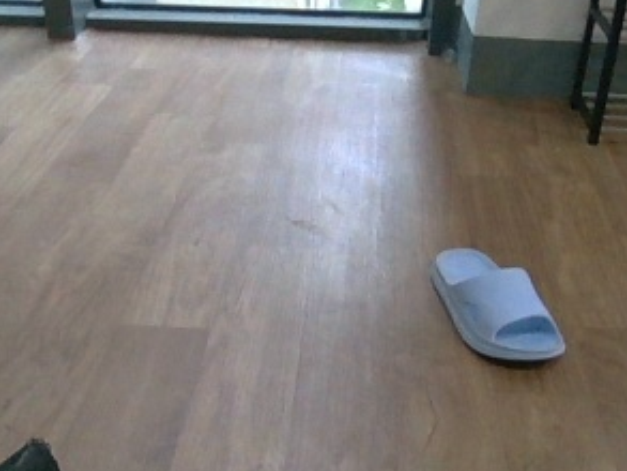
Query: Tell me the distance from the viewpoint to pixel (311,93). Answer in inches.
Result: 66.3 inches
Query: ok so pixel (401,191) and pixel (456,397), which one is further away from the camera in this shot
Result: Pixel (401,191)
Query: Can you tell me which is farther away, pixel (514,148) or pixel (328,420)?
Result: Pixel (514,148)
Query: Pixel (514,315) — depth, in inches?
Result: 36.2 inches
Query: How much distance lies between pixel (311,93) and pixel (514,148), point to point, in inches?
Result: 17.3 inches
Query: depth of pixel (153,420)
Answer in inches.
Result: 32.5 inches
